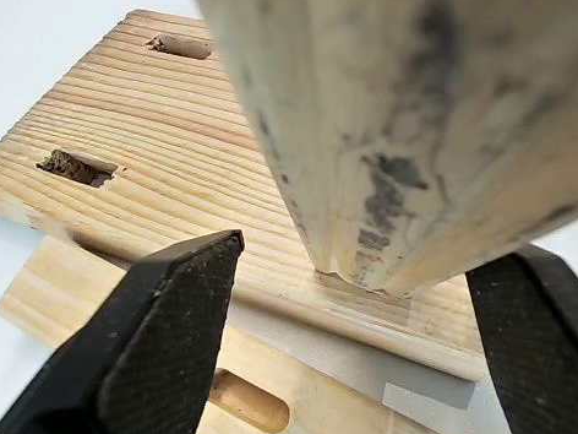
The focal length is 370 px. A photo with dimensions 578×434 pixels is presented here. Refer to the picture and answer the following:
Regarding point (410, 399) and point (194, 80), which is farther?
point (194, 80)

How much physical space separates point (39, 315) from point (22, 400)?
0.115 meters

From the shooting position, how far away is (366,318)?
125 mm

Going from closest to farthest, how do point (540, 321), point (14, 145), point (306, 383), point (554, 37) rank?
point (554, 37), point (540, 321), point (306, 383), point (14, 145)

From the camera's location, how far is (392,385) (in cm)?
13.2

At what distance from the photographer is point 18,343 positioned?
17.1 cm

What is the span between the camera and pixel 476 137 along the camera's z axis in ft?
0.150

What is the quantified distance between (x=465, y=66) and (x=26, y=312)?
7.03 inches

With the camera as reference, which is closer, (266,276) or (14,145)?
(266,276)

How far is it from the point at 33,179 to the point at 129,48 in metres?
0.089

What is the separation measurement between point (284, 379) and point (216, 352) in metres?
0.050

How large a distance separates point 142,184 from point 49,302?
0.057 meters

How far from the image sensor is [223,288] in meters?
0.092

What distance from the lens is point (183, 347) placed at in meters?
0.072

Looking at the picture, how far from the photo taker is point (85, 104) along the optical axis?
19.8 cm

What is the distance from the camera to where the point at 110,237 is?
157mm

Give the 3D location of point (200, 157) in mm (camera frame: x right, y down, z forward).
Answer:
(-38, -26, 168)

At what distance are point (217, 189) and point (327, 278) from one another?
60 millimetres

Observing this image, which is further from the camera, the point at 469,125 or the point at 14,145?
the point at 14,145

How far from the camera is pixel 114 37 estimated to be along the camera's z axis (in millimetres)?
226

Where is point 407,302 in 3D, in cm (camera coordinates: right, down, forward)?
(4.1, 3.0, 12.5)

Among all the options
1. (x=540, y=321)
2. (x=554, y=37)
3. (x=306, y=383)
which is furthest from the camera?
(x=306, y=383)

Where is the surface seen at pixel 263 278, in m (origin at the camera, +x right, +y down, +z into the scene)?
(-0.009, 0.023, 0.138)
